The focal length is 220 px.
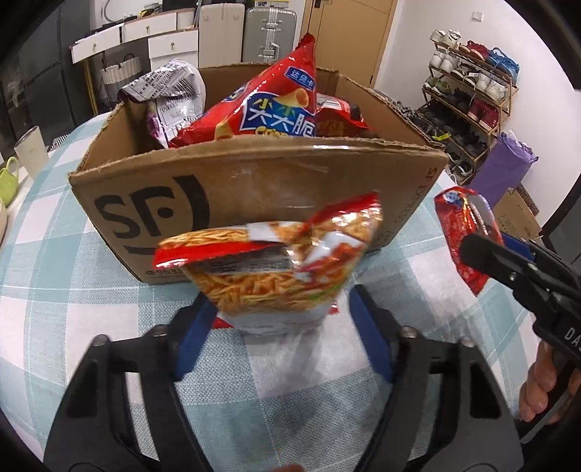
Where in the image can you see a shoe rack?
(472, 91)

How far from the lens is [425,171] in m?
0.137

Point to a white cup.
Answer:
[31, 153]

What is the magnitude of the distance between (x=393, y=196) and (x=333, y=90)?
20.1 cm

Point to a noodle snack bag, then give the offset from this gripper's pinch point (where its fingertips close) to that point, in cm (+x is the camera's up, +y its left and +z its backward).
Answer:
(276, 269), offset (1.6, 0.3, 3.2)

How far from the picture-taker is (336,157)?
109 millimetres

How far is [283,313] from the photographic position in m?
0.112

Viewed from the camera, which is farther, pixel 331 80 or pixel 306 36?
pixel 331 80

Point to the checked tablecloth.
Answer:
[73,291]

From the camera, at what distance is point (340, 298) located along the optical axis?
203mm

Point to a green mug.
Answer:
(9, 178)

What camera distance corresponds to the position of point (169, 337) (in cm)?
6.7

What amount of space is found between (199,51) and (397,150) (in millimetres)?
2226

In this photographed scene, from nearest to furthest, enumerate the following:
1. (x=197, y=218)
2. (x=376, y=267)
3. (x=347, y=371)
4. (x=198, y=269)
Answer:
(x=198, y=269), (x=197, y=218), (x=347, y=371), (x=376, y=267)

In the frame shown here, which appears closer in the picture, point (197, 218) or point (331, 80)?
point (197, 218)

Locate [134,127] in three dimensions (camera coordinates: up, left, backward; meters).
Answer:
(0.098, 0.147, -0.168)

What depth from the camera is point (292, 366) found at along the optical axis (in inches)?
6.29

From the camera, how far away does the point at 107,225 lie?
0.105 m

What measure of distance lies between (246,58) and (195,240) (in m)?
2.254

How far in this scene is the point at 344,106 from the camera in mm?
177

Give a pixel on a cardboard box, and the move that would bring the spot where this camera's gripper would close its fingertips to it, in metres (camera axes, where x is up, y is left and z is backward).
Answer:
[254, 189], offset (0.054, 0.015, 0.017)

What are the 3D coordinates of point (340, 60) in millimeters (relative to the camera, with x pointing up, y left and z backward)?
(2217, -744, -2305)

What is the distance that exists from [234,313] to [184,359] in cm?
4.4
